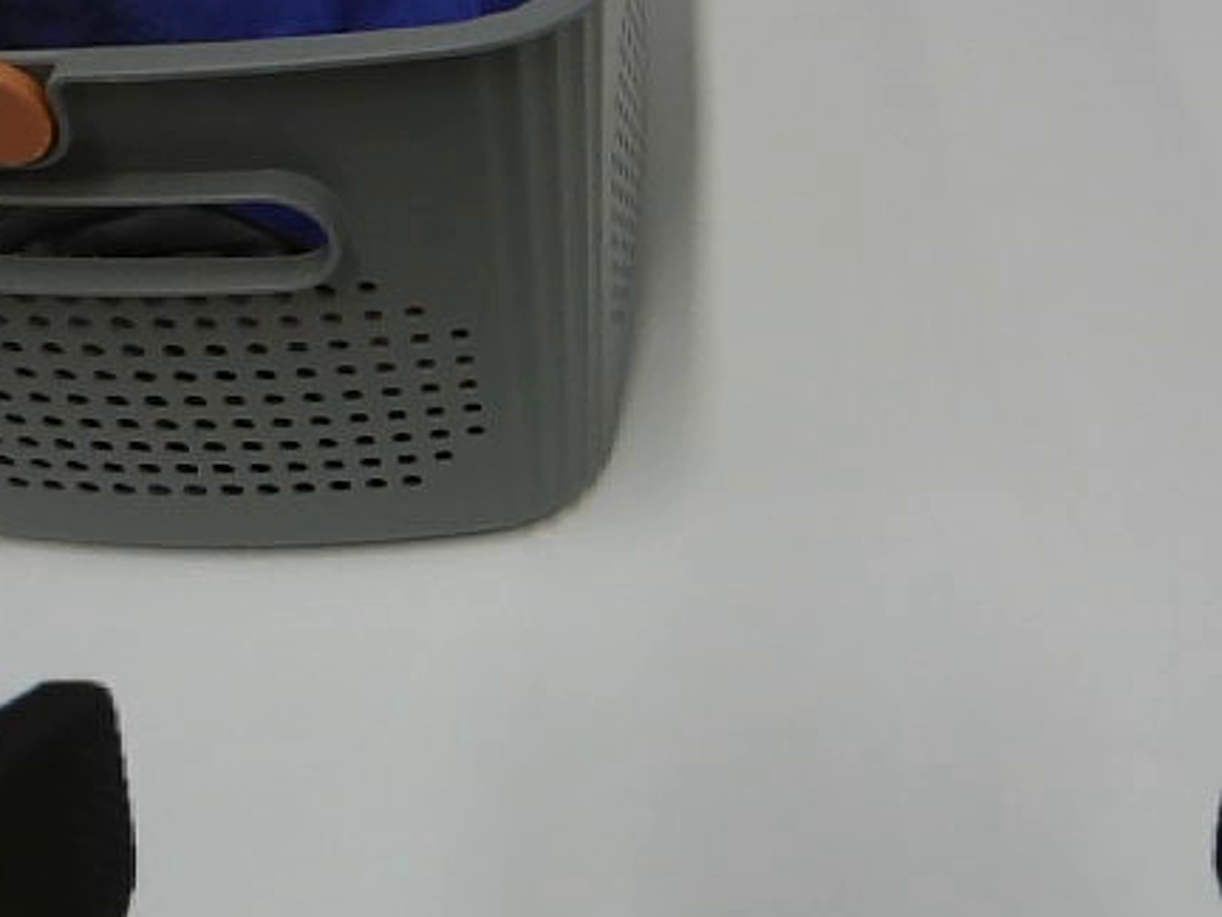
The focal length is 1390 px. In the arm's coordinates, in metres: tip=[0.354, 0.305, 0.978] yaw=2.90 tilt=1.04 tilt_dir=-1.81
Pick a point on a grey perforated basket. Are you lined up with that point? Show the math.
Grey perforated basket: at (255, 403)
Where the gripper would land, going straight down: below the picture
Error right in the picture ~ -0.106 m
Error up in the picture ~ 0.180 m
Picture right, in the arm's axes = (cos(yaw), sin(yaw)) = (cos(2.90), sin(2.90)) = (-0.971, 0.239)
Picture up, in the arm's axes = (-sin(yaw), cos(yaw)) = (-0.239, -0.971)
Move = error right * picture right + error up * picture up = -0.106 * (-0.971, 0.239) + 0.180 * (-0.239, -0.971) = (0.060, -0.200) m
Goal = tip + move = (0.354, 0.305) + (0.060, -0.200) = (0.414, 0.105) m
Distance to move = sqrt(0.060**2 + (-0.200)**2) = 0.209 m
Lined up (within 0.02 m)? 0.209 >= 0.02, so no
